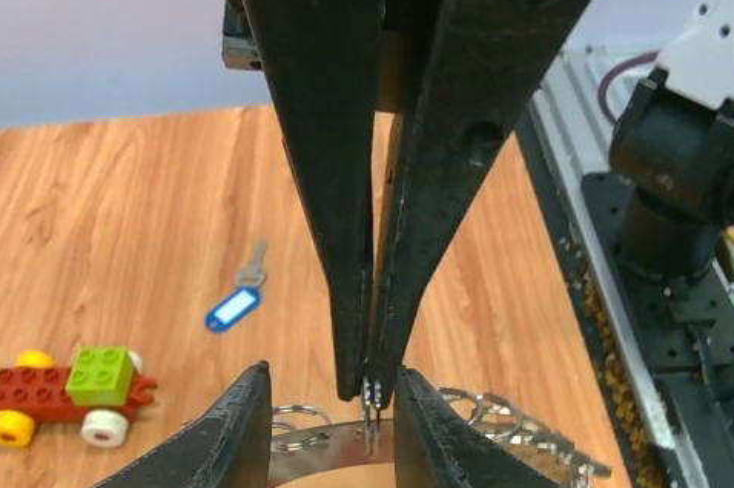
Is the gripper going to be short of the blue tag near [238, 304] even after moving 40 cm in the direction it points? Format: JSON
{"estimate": false}

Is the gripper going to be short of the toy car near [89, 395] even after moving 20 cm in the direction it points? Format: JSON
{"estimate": false}

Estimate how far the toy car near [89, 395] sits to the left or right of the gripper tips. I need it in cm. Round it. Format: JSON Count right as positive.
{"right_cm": -15}

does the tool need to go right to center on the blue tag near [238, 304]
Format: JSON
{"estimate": false}

